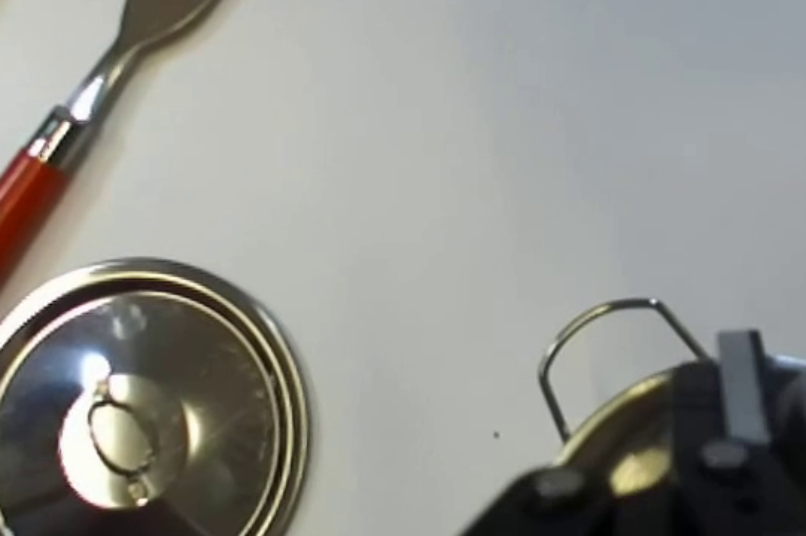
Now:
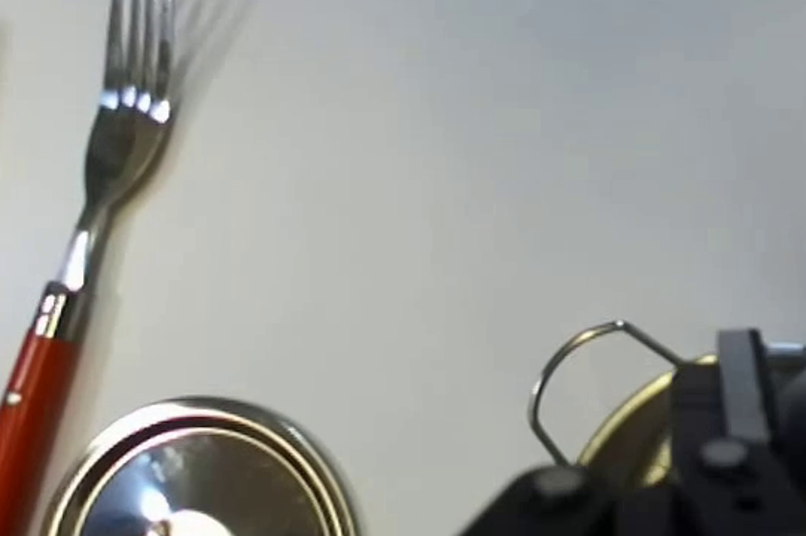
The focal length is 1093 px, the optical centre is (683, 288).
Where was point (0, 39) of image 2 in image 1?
out of view
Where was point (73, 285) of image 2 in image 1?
[81, 116]
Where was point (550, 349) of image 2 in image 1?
[565, 316]
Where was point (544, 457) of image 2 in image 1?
[517, 417]
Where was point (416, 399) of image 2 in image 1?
[403, 325]
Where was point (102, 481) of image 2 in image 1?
[55, 322]
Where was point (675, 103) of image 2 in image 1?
[740, 106]
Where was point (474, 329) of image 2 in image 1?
[481, 272]
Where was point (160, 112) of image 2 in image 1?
out of view
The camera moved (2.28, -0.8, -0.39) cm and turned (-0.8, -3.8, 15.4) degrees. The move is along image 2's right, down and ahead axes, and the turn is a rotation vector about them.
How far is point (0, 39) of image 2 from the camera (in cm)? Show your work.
Match in image 1: out of view, so can't triangulate
Depth by eye ≈ 32.8 cm
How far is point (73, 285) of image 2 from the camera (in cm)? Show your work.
Match in image 1: (81, 116)
Lens distortion: small
With the camera's turn undone = (81, 116) rotated by (0.8, 3.8, -15.4) degrees = (146, 258)
Shift in x = 146 - 73 = 73 px
Pixels from centre = 146 - 683 = -537 px
Depth = (focal length × move right - pixels from centre × move ahead) / shift = (1093 × 2.28 - (-537) × (-0.39)) / 73 = (2492.04 - 209.43) / 73 = 2282.61 / 73 = 31.3 cm
